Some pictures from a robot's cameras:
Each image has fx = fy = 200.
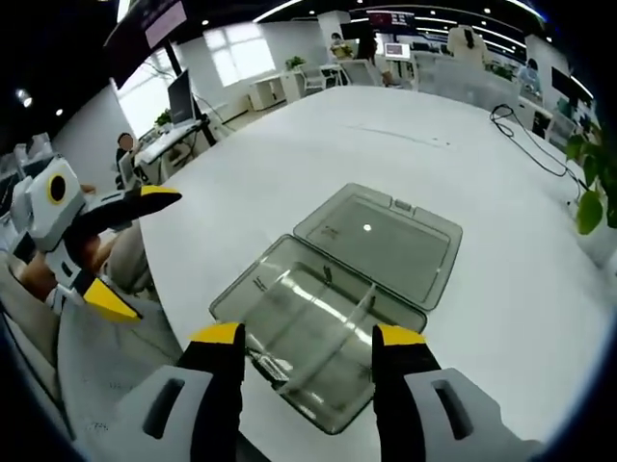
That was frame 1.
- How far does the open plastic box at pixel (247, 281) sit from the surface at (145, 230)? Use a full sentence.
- distance from the surface at (145, 230) to the open plastic box at pixel (247, 281) is roughly 416 mm
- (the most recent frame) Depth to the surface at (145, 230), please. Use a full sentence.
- Measured from the camera, the surface at (145, 230) is 401 mm away.
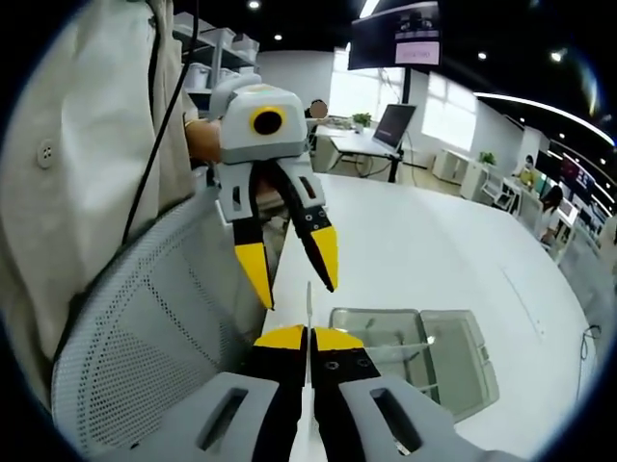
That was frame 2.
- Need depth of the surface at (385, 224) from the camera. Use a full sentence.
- The picture puts the surface at (385, 224) at a depth of 484 mm.
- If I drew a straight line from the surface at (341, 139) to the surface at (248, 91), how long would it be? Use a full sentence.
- The distance separating the surface at (341, 139) and the surface at (248, 91) is roughly 961 mm.
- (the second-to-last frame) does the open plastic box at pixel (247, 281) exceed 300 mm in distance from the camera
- no
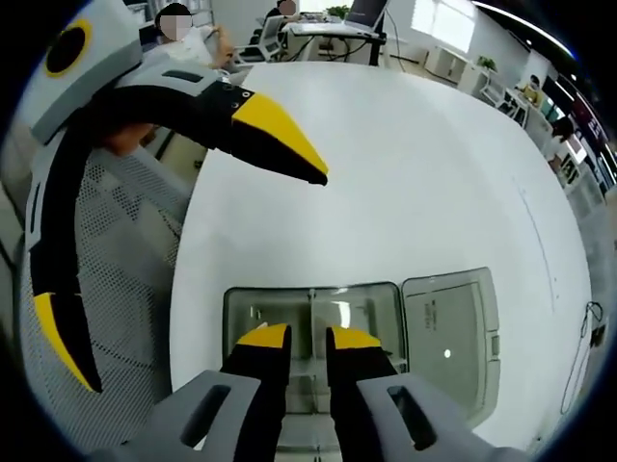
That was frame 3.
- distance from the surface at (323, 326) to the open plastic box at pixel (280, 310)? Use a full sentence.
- distance from the surface at (323, 326) to the open plastic box at pixel (280, 310) is roughly 37 mm
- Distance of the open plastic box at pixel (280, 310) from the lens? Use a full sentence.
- By my estimate, the open plastic box at pixel (280, 310) is 159 mm from the camera.
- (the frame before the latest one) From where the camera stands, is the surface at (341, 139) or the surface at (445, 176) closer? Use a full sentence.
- Out of the surface at (341, 139) and the surface at (445, 176), closest to the camera is the surface at (341, 139).
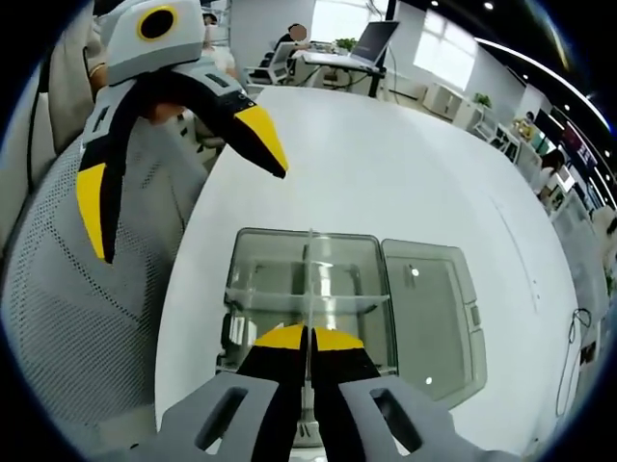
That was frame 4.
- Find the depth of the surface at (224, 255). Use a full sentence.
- Measured from the camera, the surface at (224, 255) is 193 mm away.
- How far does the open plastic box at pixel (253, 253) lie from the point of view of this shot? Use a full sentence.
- The z-distance from the camera to the open plastic box at pixel (253, 253) is 179 mm.
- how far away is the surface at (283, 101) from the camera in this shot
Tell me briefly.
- The surface at (283, 101) is at a depth of 447 mm.
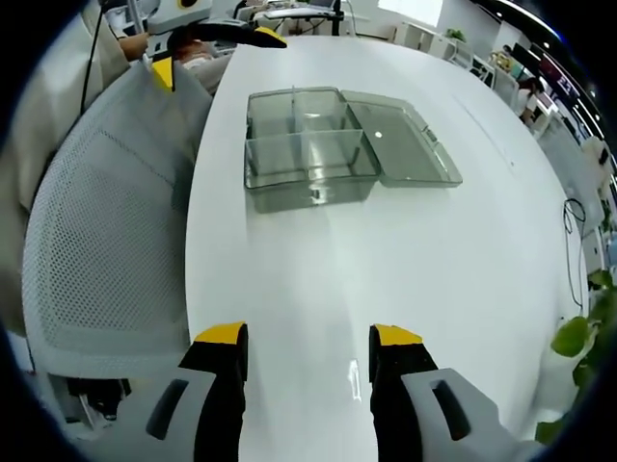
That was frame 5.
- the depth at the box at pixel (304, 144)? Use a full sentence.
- The picture puts the box at pixel (304, 144) at a depth of 181 mm.
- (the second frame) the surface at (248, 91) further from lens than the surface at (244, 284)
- no
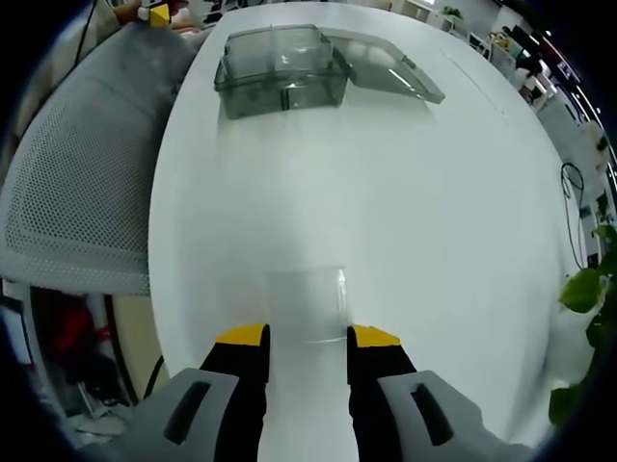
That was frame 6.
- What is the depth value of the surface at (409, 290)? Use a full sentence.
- Looking through the camera, the surface at (409, 290) is about 129 mm away.
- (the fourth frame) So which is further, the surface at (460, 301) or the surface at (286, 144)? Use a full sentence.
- When the surface at (460, 301) and the surface at (286, 144) are compared by camera distance, the farther is the surface at (286, 144).
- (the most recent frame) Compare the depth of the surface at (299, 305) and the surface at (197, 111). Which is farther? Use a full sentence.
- Of the pair the surface at (299, 305) and the surface at (197, 111), the one farther out is the surface at (197, 111).
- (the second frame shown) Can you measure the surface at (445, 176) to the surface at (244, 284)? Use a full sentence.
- Taking depth into account, the surface at (445, 176) and the surface at (244, 284) are 4803 mm apart.
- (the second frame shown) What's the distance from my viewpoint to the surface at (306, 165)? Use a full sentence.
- From the lens, the surface at (306, 165) is about 185 mm away.
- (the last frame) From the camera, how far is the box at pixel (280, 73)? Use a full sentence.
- The distance between the lens and the box at pixel (280, 73) is 120 mm.
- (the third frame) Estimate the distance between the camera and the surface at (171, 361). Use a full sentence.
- The surface at (171, 361) has a depth from the camera of 134 mm.
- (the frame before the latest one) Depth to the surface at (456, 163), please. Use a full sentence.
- The camera sees the surface at (456, 163) at a depth of 234 mm.
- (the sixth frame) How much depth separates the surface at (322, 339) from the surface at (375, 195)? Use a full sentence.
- The difference in camera distance, the surface at (375, 195) minus the surface at (322, 339), is 27 mm.
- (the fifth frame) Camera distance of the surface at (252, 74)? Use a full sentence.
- The camera sees the surface at (252, 74) at a depth of 328 mm.
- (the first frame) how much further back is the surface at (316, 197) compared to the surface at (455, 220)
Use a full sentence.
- Relative to the surface at (455, 220), the surface at (316, 197) is further back by 87 mm.
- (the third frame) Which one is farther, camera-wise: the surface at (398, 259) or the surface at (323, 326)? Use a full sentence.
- Of the two, the surface at (398, 259) and the surface at (323, 326), the farther is the surface at (398, 259).
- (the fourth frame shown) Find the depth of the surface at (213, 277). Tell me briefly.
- The depth at the surface at (213, 277) is 178 mm.
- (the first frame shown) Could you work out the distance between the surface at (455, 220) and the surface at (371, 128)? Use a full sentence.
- The distance separating the surface at (455, 220) and the surface at (371, 128) is roughly 336 mm.
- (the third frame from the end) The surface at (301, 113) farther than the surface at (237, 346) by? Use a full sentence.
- Compared with the surface at (237, 346), the surface at (301, 113) is farther from the lens by 262 mm.
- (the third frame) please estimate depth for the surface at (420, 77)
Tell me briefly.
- The surface at (420, 77) sits 444 mm from the camera.
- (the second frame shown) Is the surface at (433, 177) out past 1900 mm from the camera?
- yes
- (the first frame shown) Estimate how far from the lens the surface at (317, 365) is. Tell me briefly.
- The depth of the surface at (317, 365) is 160 mm.
